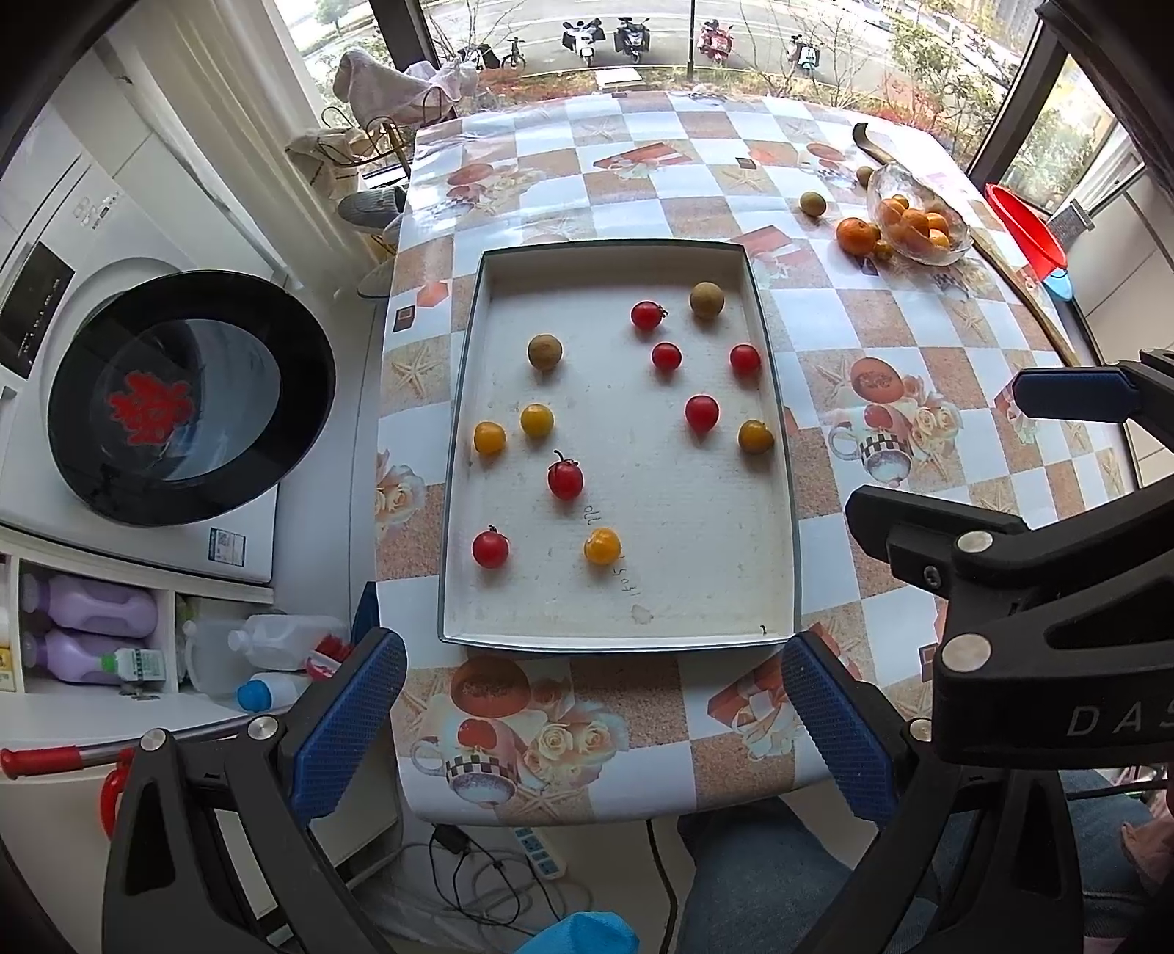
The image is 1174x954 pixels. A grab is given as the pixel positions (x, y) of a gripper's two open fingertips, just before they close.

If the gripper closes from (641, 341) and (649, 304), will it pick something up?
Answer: Yes

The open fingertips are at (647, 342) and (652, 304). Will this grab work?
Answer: Yes

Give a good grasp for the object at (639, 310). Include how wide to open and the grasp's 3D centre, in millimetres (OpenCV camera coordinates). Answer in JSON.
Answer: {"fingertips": [[629, 303], [668, 342]], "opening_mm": 46, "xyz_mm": [42, -134, 317]}

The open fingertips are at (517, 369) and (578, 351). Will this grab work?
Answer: Yes

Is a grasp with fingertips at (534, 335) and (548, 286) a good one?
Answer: No

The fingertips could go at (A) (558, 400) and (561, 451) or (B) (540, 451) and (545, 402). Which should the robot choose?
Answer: B

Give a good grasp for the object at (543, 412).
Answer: [[511, 439], [568, 413]]

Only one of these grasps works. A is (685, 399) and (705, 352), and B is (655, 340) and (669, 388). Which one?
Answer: B

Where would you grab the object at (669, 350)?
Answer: [[646, 346], [686, 381]]

